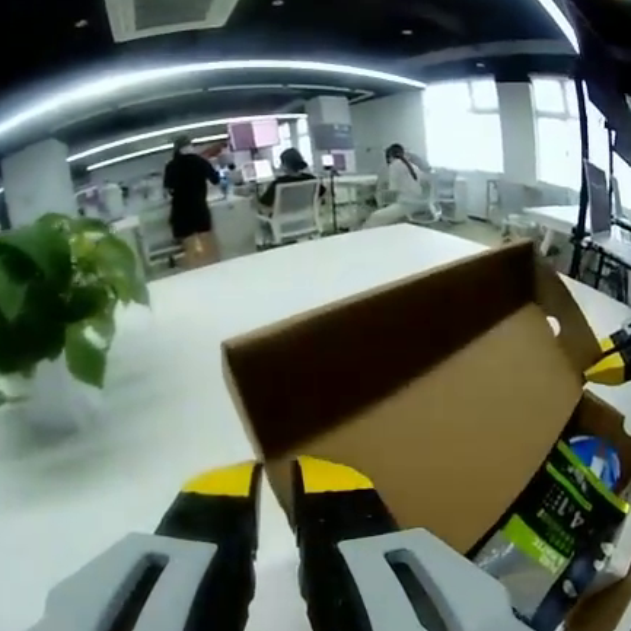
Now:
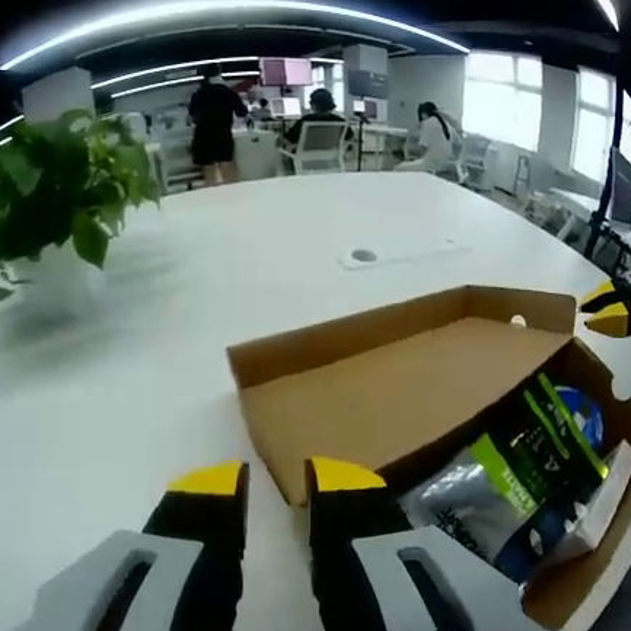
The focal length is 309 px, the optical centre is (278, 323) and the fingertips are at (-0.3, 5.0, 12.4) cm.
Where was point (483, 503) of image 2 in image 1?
[517, 572]
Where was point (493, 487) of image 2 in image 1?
[526, 556]
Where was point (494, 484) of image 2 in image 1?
[527, 554]
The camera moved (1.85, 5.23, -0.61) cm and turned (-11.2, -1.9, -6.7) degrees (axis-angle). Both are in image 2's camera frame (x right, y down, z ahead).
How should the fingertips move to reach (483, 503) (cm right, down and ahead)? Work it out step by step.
Same point in image 1: (517, 572)
Lens distortion: too large to triangulate
Estimated depth ≈ 14.0 cm
Right of the camera ≈ 13.2 cm
Down from the camera ≈ 11.5 cm
Offset = (right, down, depth) - fingertips = (13.2, 11.5, 14.0) - (-0.3, 5.0, 12.4) = (13.5, 6.5, 1.6) cm
Is that point where the fingertips would close? no
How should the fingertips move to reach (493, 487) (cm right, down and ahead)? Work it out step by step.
Same point in image 1: (526, 556)
Lens distortion: too large to triangulate
Estimated depth ≈ 14.5 cm
Right of the camera ≈ 14.2 cm
Down from the camera ≈ 10.8 cm
Offset = (right, down, depth) - fingertips = (14.2, 10.8, 14.5) - (-0.3, 5.0, 12.4) = (14.5, 5.8, 2.1) cm
Is that point where the fingertips would close? no
